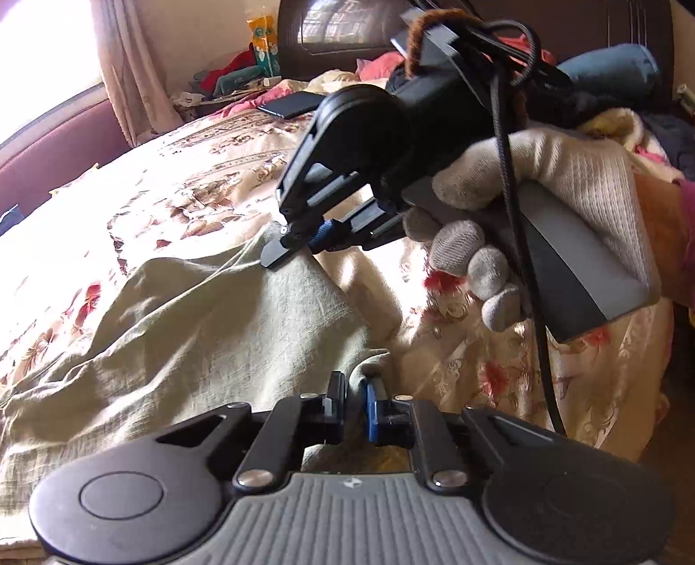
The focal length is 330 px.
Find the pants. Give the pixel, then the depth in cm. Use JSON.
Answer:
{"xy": [180, 332], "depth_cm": 19.8}

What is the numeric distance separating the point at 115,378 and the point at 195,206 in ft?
0.981

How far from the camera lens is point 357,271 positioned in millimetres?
274

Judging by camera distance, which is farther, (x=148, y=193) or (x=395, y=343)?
(x=148, y=193)

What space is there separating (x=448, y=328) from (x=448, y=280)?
1.82 inches

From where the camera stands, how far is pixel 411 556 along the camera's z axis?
3.8 cm

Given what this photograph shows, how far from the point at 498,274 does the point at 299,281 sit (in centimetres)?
12.1

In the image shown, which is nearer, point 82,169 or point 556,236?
point 556,236

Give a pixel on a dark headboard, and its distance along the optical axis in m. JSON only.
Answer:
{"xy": [350, 35], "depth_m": 1.020}

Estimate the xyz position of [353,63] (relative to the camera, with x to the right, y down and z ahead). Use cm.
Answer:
(2.0, -83.8, 106.5)

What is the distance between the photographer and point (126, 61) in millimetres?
1314

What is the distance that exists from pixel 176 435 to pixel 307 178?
133 mm

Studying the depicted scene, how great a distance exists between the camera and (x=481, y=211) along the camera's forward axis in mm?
129

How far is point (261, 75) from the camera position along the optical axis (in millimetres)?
1491

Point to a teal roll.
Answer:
(614, 65)

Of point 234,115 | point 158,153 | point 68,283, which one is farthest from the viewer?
point 234,115

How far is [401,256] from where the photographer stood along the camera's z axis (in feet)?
0.931

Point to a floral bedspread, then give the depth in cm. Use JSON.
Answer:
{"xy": [206, 172], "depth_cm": 53.6}

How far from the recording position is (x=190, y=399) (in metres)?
0.176

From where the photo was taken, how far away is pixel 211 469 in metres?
0.061

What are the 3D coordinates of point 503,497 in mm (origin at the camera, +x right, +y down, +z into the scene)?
(30, 41, 49)
